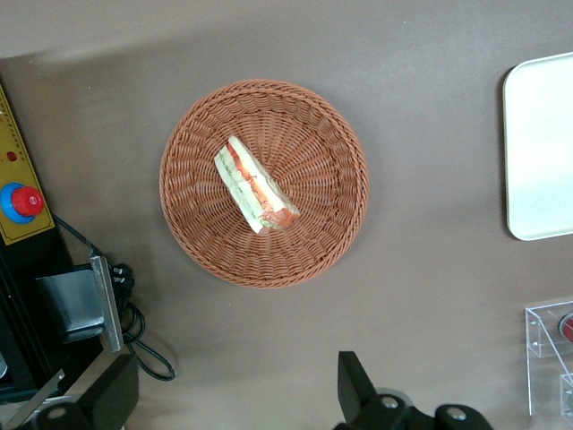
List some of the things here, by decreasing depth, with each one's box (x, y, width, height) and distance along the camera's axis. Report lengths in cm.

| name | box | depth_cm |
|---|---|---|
| clear acrylic box | [525, 297, 48, 129] | 59.6 |
| brown wicker basket | [160, 80, 208, 208] | 50.9 |
| white tray | [503, 53, 70, 187] | 49.4 |
| black machine | [0, 87, 102, 315] | 46.4 |
| wrapped sandwich | [215, 136, 85, 98] | 42.4 |

